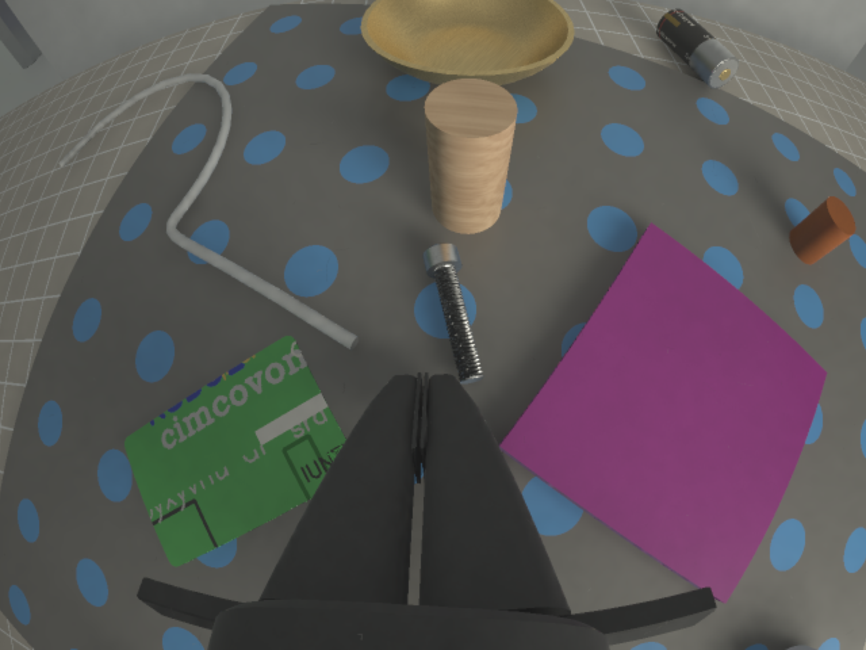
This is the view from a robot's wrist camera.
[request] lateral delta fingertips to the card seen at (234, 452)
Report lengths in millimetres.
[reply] left 66 mm
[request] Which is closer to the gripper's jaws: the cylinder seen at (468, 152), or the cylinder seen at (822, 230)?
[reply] the cylinder seen at (468, 152)
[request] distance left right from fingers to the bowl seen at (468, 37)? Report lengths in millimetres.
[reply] right 18 mm
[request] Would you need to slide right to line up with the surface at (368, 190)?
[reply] no
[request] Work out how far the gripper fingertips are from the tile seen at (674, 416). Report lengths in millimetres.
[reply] 83 mm
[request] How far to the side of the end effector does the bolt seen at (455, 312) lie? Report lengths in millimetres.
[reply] right 9 mm
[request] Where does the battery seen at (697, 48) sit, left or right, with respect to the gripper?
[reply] right
